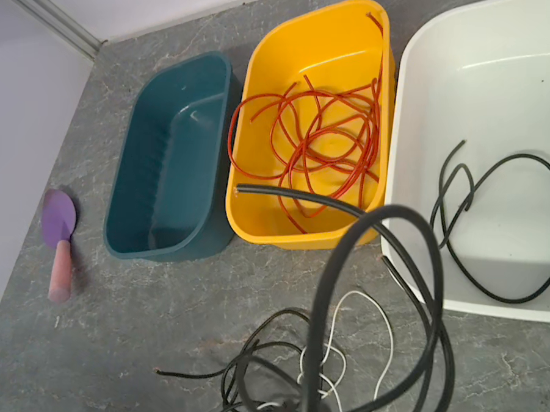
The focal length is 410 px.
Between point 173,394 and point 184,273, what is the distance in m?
0.123

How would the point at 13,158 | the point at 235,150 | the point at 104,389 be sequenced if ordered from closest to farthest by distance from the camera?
the point at 235,150 → the point at 104,389 → the point at 13,158

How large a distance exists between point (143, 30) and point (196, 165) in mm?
386

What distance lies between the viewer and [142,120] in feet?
1.862

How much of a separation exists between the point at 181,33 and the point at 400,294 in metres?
0.550

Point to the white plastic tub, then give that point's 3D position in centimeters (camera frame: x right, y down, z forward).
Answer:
(529,95), at (22.7, -9.2, 34.9)

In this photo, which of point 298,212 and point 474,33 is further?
point 298,212

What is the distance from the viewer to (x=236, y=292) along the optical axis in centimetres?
44.9

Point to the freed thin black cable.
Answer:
[393, 211]

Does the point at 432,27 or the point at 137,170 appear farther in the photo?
the point at 137,170

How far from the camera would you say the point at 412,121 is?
0.357m

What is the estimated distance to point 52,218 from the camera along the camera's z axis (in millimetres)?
682

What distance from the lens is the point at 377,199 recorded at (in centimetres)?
32.4

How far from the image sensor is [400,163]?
13.23 inches

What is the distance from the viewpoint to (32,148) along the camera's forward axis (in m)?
0.775

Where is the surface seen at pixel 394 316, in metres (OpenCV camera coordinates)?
(0.104, 0.089, 0.352)

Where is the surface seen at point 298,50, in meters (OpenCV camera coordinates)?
(0.029, -0.172, 0.478)

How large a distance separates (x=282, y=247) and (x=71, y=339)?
33.7 centimetres

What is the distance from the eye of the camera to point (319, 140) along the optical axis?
454 millimetres
